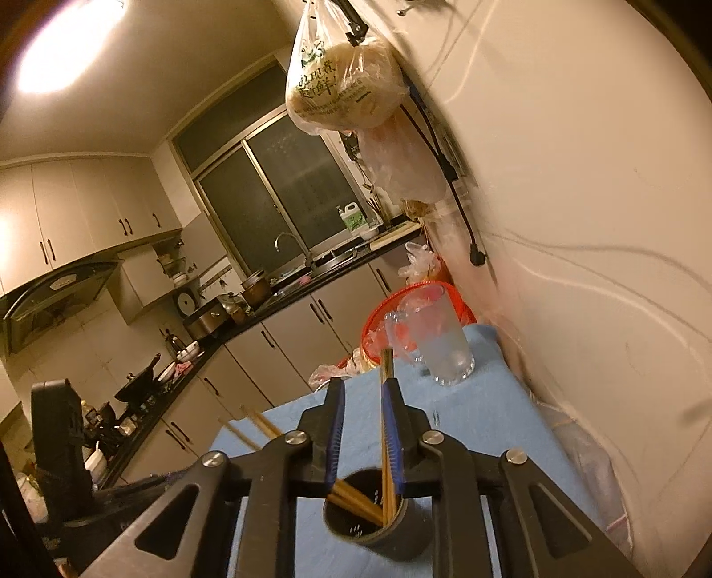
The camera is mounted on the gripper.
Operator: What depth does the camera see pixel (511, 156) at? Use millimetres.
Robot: The camera is 260 millimetres from pixel (511, 156).
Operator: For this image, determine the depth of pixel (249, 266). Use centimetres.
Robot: 210.8 centimetres, roughly.
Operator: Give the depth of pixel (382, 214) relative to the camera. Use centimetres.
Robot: Roughly 178.9 centimetres from the viewpoint.
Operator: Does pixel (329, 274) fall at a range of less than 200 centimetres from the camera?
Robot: yes
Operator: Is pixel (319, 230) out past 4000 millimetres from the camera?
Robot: no
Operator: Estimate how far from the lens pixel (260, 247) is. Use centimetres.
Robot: Roughly 204.7 centimetres from the viewpoint.
